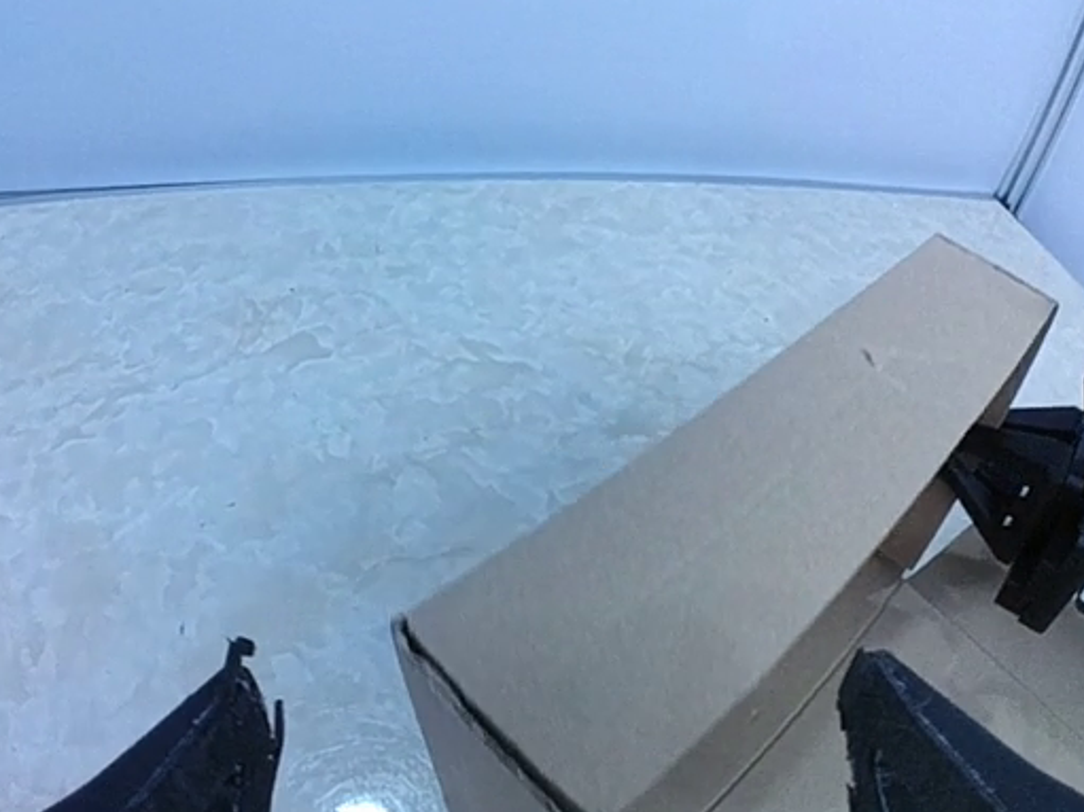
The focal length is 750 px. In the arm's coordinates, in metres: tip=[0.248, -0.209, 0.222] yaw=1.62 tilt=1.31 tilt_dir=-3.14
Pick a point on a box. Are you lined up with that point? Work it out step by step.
Box: pixel (635, 662)
Where the gripper would land, going straight down: (525, 762)
Gap right in the picture ≈ 0.020 m
Gap up in the picture ≈ 0.020 m
Picture right, in the arm's axes = (cos(yaw), sin(yaw)) = (cos(1.62), sin(1.62)) = (-0.049, 0.999)
Picture up, in the arm's axes = (-sin(yaw), cos(yaw)) = (-0.999, -0.049)
Move = gap right × picture right + gap up × picture up = 0.020 × (-0.049, 0.999) + 0.020 × (-0.999, -0.049) = (-0.021, 0.019) m
New position = tip + move = (0.248, -0.209) + (-0.021, 0.019) = (0.227, -0.190) m
Length of the move = √((-0.021)² + 0.019²) = 0.028 m
Lined up (within 0.02 m)? 0.028 ≥ 0.02, so no
